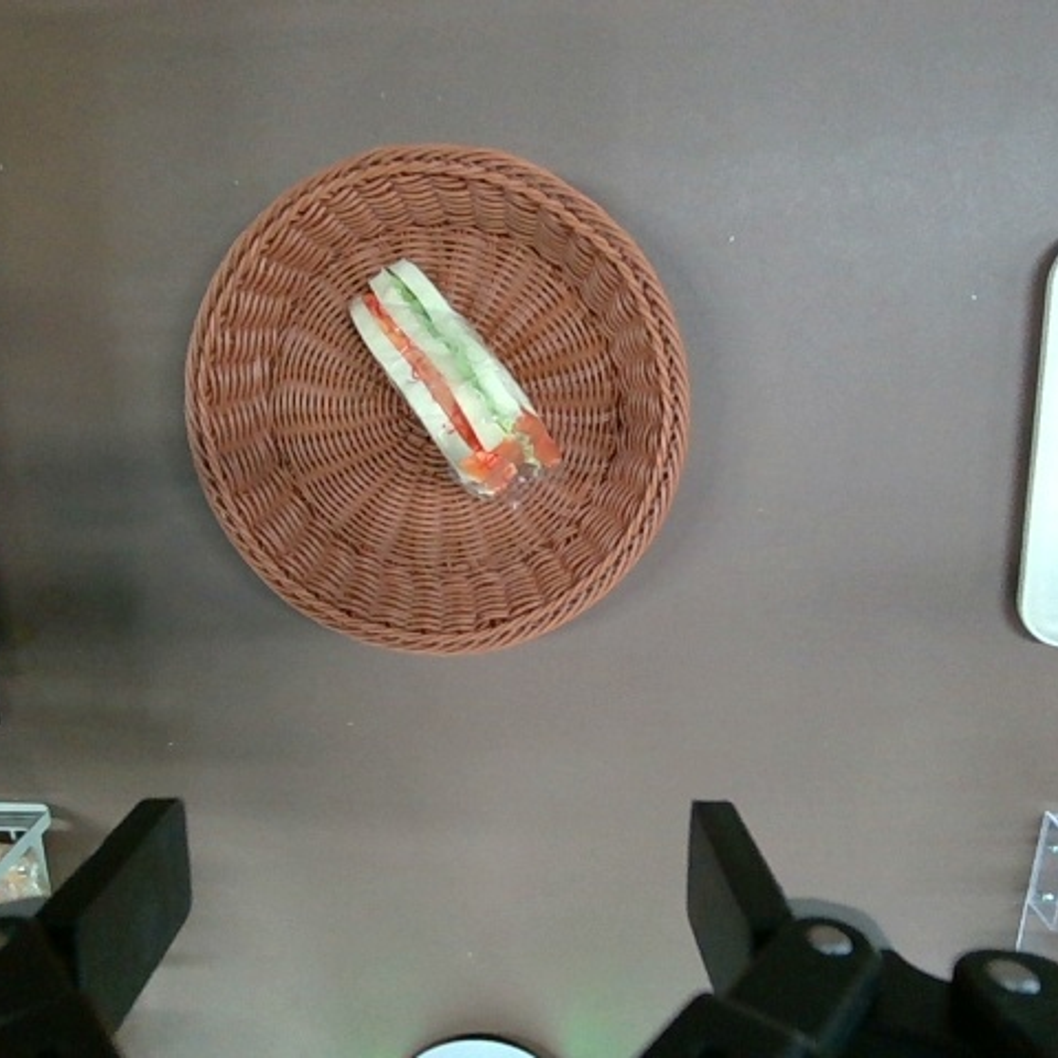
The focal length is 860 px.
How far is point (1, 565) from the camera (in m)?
0.593
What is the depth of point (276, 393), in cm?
53.8
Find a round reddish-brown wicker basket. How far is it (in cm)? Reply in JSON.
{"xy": [333, 494], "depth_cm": 55.2}
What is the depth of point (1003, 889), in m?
0.625
